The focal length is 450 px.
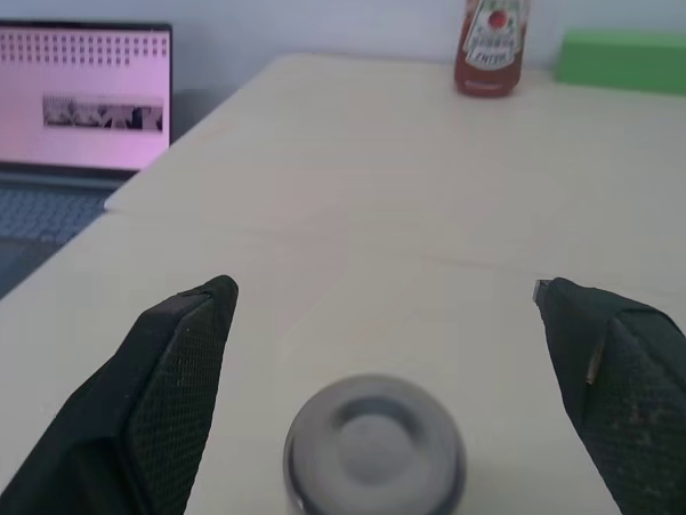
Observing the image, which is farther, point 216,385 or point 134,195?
point 134,195

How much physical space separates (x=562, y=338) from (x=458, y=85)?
19.95 inches

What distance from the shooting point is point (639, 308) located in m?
0.073

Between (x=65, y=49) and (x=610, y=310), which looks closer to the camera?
(x=610, y=310)

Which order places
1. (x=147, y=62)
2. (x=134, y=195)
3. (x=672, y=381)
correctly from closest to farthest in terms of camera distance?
(x=672, y=381) → (x=134, y=195) → (x=147, y=62)

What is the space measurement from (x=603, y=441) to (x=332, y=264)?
227 mm

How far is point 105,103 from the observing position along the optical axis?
733 millimetres

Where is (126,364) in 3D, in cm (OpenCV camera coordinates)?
(-3.1, 1.5, 6.5)

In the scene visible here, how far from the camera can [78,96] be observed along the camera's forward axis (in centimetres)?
73.4

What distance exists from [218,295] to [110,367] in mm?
30

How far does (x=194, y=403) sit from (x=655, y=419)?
0.232 feet

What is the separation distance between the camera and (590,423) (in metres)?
0.078

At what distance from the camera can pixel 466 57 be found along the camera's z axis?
1.654 ft

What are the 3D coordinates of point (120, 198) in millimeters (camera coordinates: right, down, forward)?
(-181, -49, 369)

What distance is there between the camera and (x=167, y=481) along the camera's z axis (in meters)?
0.066

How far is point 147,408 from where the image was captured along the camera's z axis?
61 millimetres

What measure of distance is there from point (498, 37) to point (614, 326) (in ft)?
1.627

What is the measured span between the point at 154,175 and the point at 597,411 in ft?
1.303

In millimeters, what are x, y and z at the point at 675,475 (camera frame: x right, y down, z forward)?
(45, 29, 60)

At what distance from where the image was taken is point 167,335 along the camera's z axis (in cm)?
7.0

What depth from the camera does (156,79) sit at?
2.291 feet

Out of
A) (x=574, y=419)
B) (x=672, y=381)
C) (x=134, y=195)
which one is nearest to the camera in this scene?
(x=672, y=381)

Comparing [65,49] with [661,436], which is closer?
[661,436]
